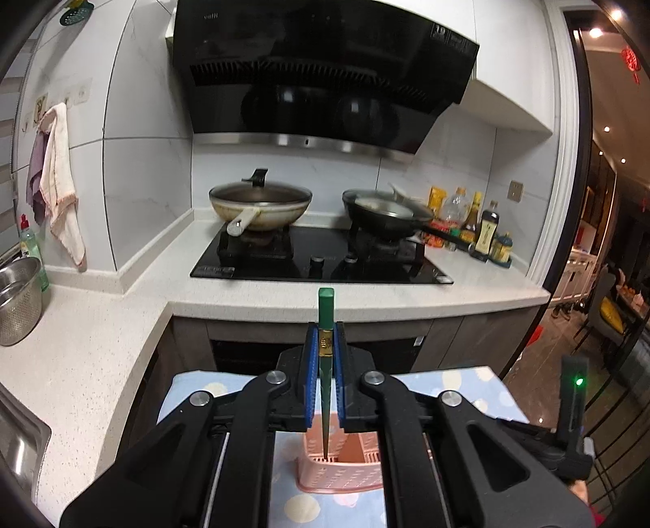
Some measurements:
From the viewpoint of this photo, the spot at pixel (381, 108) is 74.2 centimeters away.
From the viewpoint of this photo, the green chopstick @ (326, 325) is 12.0 centimeters away.
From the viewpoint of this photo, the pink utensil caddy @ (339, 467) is 17.5 centimeters away.
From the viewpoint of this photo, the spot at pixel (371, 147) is 89.1 centimeters away.
